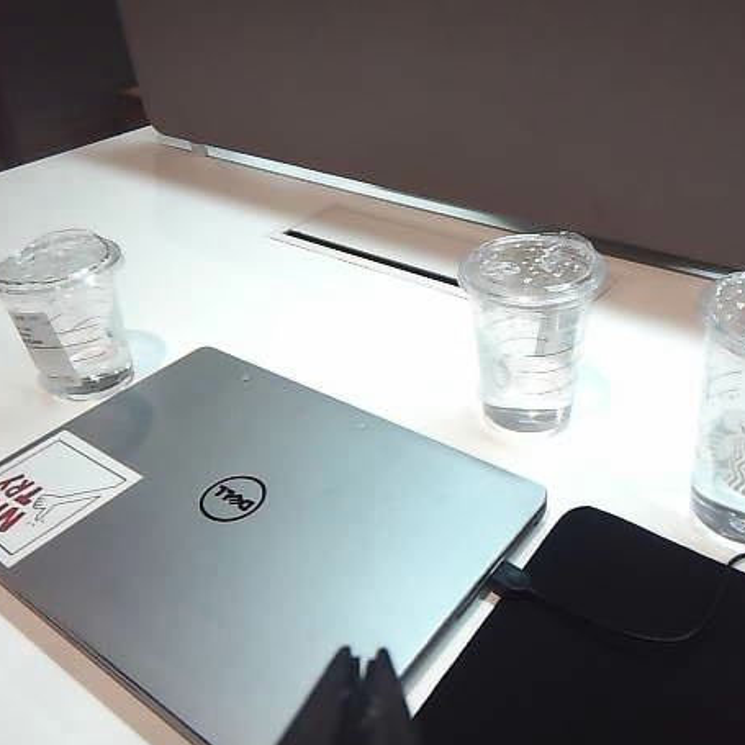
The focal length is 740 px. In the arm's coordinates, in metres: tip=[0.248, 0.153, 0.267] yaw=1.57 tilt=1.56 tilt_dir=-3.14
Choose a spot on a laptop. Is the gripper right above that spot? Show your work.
Laptop: at (248, 542)
Going straight down, the gripper lands: below the image
Offset right in the image ≈ -0.110 m
Offset up in the image ≈ 0.255 m
Image right, in the arm's axes = (cos(yaw), sin(yaw)) = (cos(1.57), sin(1.57)) = (0.001, 1.000)
Image up, in the arm's axes = (-sin(yaw), cos(yaw)) = (-1.000, 0.001)
Move = offset right × image right + offset up × image up = -0.110 × (0.001, 1.000) + 0.255 × (-1.000, 0.001) = (-0.255, -0.110) m
New position = tip + move = (0.248, 0.153) + (-0.255, -0.110) = (-0.007, 0.043) m
Distance to move = √((-0.255)² + (-0.110)²) = 0.278 m
Lined up (within 0.02 m)? 0.278 ≥ 0.02, so no
